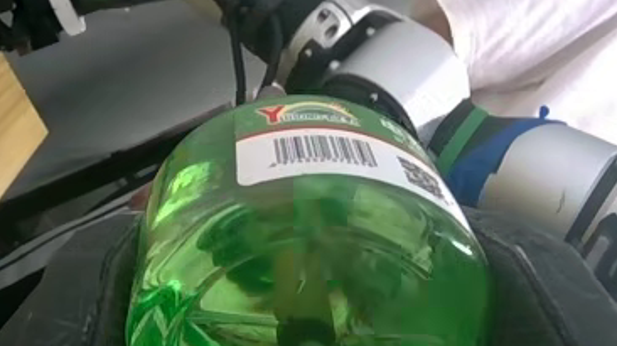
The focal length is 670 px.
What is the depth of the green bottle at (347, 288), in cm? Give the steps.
Actual span ≈ 4.0 cm
Opposite edges: (140, 255), (486, 311)
Span in the image = sqrt((486 - 140)^2 + (311 - 255)^2) = 351 px
Distance = focal length * actual span / span in the image = 670 * 4.0 / 351 = 7.6 cm
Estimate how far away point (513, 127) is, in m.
0.32
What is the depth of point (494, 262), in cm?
7.7
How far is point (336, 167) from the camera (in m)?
0.07
